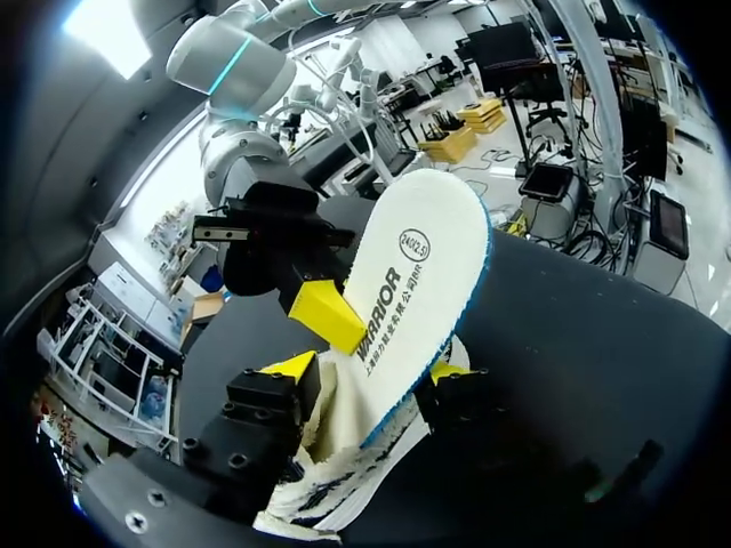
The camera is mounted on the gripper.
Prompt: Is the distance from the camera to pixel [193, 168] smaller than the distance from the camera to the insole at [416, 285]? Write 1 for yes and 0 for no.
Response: 0

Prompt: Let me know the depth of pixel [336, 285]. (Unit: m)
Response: 0.131 metres

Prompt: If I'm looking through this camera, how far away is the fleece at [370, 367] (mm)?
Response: 104 millimetres

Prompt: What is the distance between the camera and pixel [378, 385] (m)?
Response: 0.097 metres

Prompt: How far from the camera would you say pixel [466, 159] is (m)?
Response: 1.885 metres

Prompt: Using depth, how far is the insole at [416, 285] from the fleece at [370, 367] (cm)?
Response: 4.5 centimetres

